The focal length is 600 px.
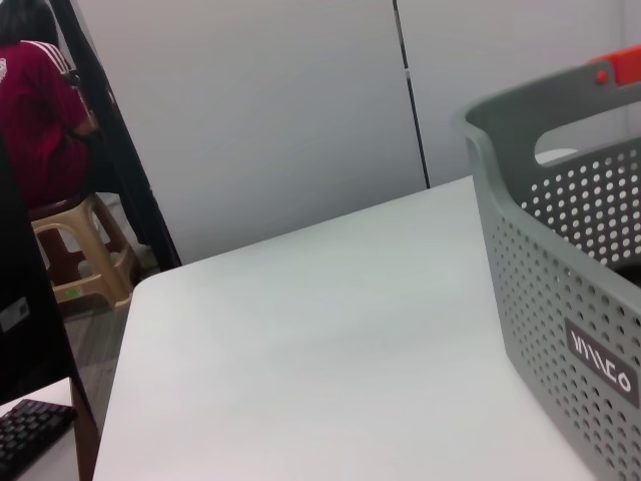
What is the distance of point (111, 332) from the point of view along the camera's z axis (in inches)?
86.00

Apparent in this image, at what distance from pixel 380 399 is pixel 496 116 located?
22.0 cm

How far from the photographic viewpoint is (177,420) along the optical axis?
0.49 metres

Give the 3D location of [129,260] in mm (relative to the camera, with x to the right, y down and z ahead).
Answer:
(-816, 64, 2529)

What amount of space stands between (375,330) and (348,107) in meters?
0.46

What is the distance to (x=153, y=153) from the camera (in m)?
0.88

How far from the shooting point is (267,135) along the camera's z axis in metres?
0.90

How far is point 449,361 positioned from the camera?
1.551 ft

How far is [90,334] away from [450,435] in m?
2.05

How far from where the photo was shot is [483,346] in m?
0.48

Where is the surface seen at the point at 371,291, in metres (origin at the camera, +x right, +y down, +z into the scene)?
(0.044, 0.046, 0.593)

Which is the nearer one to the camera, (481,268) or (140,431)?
(140,431)

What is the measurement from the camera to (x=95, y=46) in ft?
2.65

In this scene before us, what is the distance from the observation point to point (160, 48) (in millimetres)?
828

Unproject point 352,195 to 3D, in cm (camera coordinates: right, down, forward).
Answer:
(4.1, -7.7, 95.9)

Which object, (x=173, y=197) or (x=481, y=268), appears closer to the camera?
(x=481, y=268)

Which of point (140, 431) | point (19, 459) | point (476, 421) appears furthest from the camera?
point (19, 459)

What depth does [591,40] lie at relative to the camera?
2.687 ft

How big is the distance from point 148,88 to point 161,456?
1.800 ft

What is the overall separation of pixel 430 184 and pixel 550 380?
63.3 centimetres

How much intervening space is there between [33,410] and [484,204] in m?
0.77

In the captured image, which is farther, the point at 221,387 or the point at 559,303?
the point at 221,387

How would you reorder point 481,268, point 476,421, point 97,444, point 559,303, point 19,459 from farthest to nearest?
point 97,444
point 19,459
point 481,268
point 476,421
point 559,303
